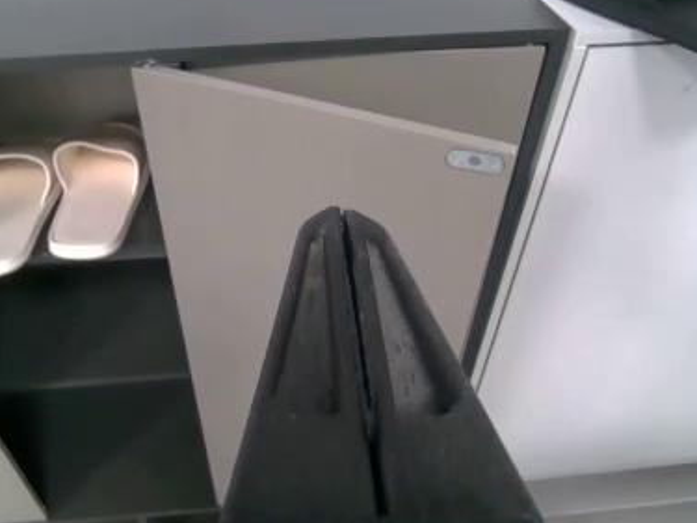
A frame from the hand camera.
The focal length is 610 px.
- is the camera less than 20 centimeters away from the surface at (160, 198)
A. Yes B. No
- B.
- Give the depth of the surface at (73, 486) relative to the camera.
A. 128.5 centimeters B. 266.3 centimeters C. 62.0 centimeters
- C.
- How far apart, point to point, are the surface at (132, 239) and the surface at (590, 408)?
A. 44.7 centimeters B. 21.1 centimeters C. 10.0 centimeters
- A.
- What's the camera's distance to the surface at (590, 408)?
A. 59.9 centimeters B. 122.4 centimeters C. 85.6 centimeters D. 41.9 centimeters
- A.
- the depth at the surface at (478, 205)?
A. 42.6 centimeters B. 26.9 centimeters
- B.
